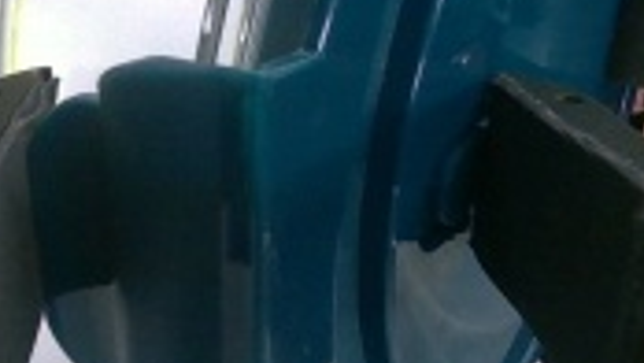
1. Tell me how far into the scene pixel <416, 150> sits, measured from the camera.
0.102 meters
2. Can you tell how far pixel <301, 224> is from the camera?
0.087 meters
3. Depth to pixel <383, 268>, please.
0.102 meters
4. Pixel <260, 172> — depth?
0.080 meters
5. Say the depth of pixel <135, 205>.
0.087 meters
6. What's the z-distance of pixel <9, 175> from the camera?
0.085 meters
7. What's the camera depth reading for pixel <383, 153>?
0.095 meters
